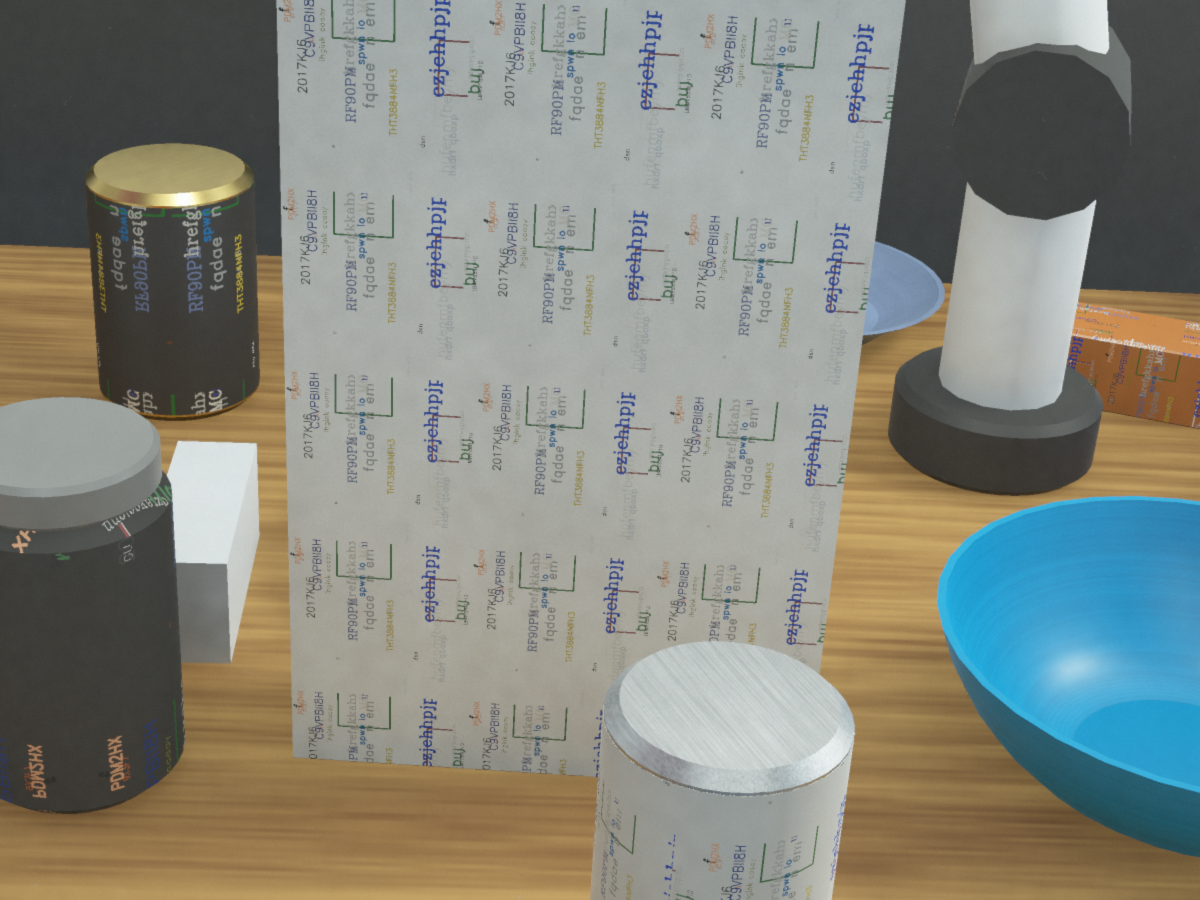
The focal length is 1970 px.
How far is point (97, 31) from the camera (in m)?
1.13
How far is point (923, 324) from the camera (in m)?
1.05
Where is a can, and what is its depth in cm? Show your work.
Pixel: (174, 280)
Opposite edges: (168, 144), (176, 420)
Apparent size = √((176 - 168)² + (420 - 144)²) = 276 px
True size ≈ 12.6 cm
Distance from the camera = focal length · true size / apparent size = 1970 · 12.6 / 276 = 89.9 cm
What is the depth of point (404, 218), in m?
0.59
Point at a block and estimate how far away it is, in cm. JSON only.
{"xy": [213, 543], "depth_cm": 72.4}
